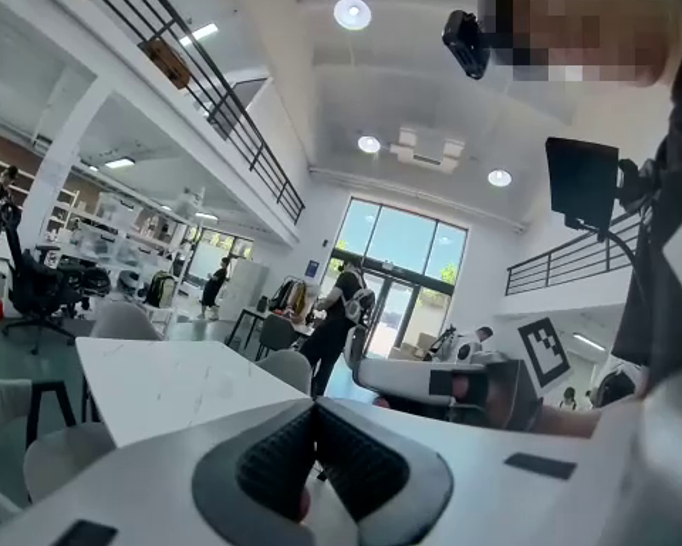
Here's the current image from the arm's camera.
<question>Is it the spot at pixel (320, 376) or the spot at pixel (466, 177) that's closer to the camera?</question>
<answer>The spot at pixel (320, 376) is in front.</answer>
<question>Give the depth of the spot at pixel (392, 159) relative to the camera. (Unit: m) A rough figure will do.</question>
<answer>Somewhere near 5.2 meters.</answer>
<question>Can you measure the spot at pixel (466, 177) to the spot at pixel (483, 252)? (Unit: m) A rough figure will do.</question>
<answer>Around 1.8 meters, point to point.</answer>
